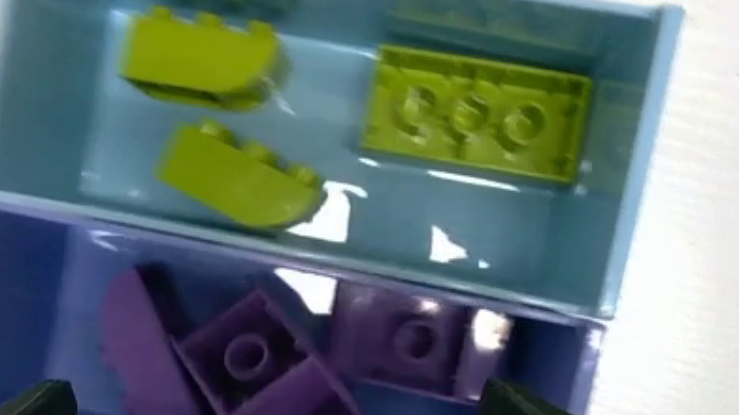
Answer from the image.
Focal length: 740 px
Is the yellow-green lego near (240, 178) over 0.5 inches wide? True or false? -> True.
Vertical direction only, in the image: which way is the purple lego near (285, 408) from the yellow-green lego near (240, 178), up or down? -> down
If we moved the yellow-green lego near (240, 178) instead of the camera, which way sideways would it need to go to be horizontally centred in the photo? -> right
